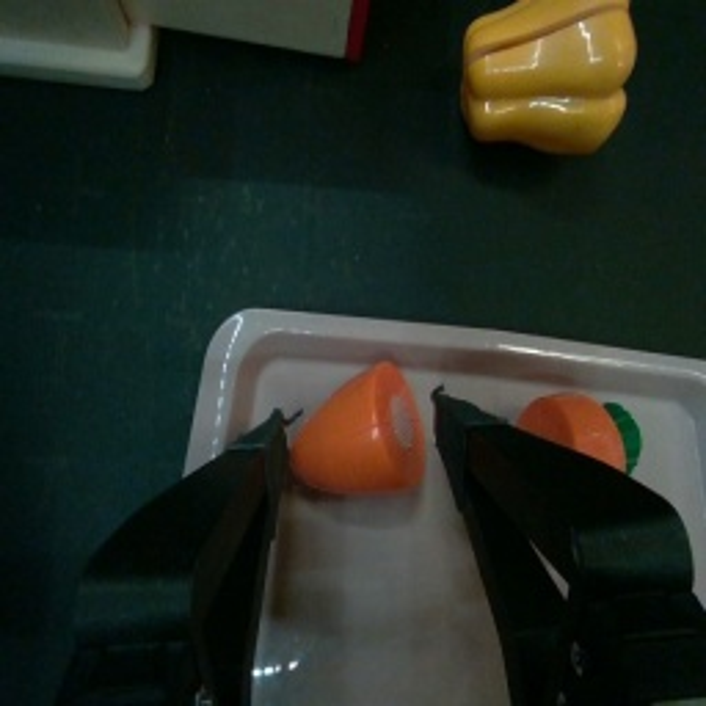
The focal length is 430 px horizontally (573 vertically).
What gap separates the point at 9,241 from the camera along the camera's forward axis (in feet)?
0.551

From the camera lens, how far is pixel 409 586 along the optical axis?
161mm

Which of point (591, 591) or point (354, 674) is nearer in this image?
point (591, 591)

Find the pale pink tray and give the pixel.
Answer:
(279, 566)

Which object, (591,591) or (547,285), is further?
(547,285)

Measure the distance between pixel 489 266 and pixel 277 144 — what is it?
0.098 metres

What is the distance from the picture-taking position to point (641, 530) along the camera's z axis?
7.3 cm

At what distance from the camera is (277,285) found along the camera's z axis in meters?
0.176

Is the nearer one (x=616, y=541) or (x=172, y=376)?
(x=616, y=541)

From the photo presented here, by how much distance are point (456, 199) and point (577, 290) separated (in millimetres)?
60

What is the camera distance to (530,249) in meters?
0.185

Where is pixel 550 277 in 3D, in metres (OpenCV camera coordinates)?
(0.084, -0.025, 0.184)

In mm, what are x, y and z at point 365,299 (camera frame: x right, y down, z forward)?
(4, -18, 178)

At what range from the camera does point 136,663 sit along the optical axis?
0.068 metres

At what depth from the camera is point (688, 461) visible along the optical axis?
0.583ft

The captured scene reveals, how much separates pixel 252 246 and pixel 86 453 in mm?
86

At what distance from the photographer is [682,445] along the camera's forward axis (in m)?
0.178

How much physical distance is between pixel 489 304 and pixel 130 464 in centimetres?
15.0
